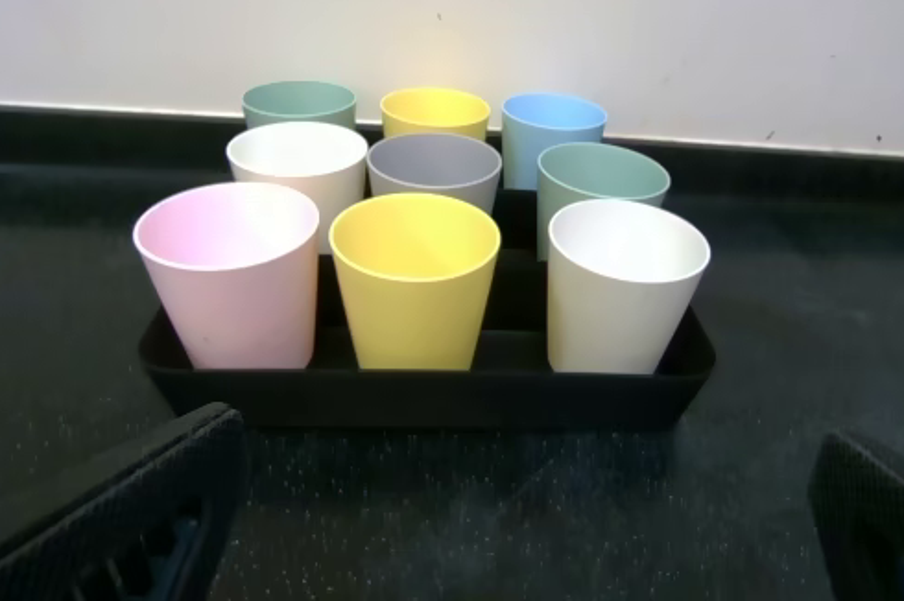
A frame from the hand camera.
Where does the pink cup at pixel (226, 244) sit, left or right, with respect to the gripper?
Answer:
left
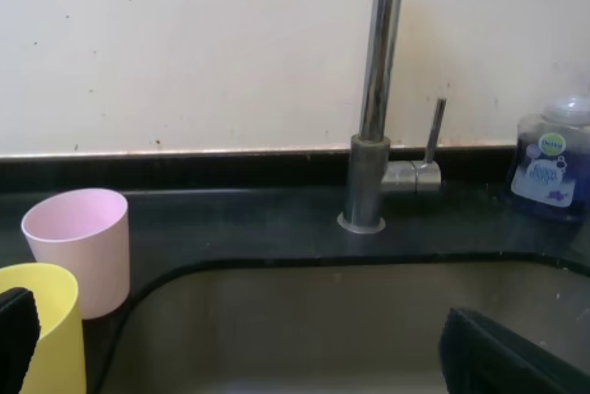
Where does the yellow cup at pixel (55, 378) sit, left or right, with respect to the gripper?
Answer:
left
